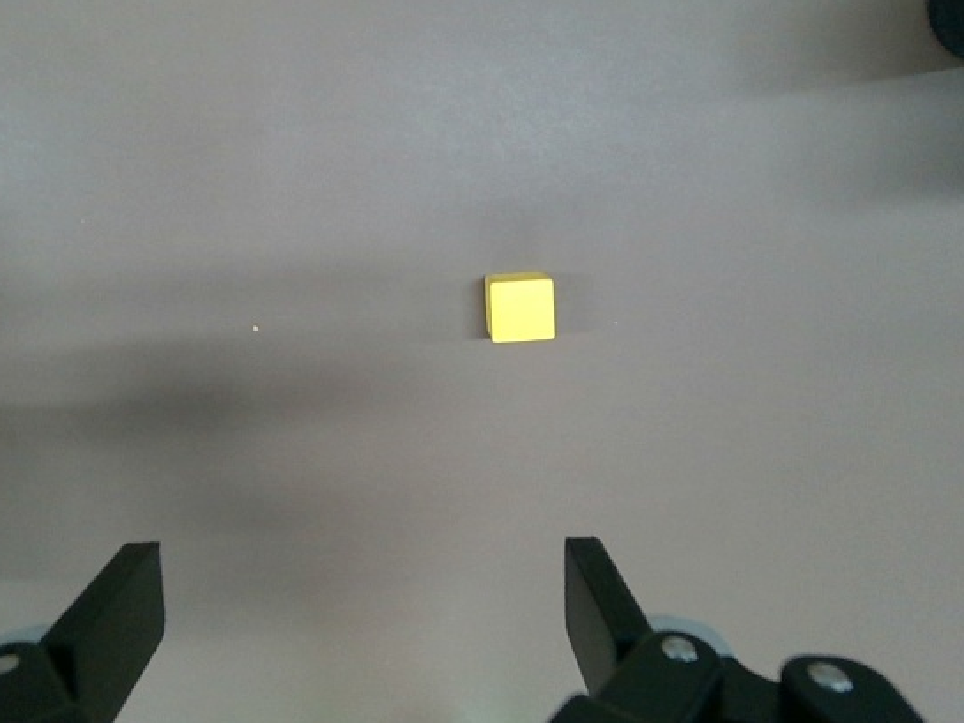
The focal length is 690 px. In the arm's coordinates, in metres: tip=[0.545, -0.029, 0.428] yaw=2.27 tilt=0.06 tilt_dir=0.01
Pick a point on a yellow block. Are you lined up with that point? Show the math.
Yellow block: pixel (517, 299)
Going straight down, the gripper lands at: (411, 290)
Offset right in the picture ~ 0.085 m
Offset up in the picture ~ -0.001 m
Picture right, in the arm's axes = (cos(yaw), sin(yaw)) = (cos(2.27), sin(2.27)) = (-0.644, 0.765)
Picture up, in the arm's axes = (-sin(yaw), cos(yaw)) = (-0.765, -0.644)
Move = offset right * picture right + offset up * picture up = 0.085 * (-0.644, 0.765) + (-0.001) * (-0.765, -0.644) = (-0.054, 0.066) m
New position = tip + move = (0.545, -0.029) + (-0.054, 0.066) = (0.491, 0.037) m
Length of the move = sqrt((-0.054)**2 + 0.066**2) = 0.085 m
Lined up (within 0.02 m)? 0.085 >= 0.02, so no
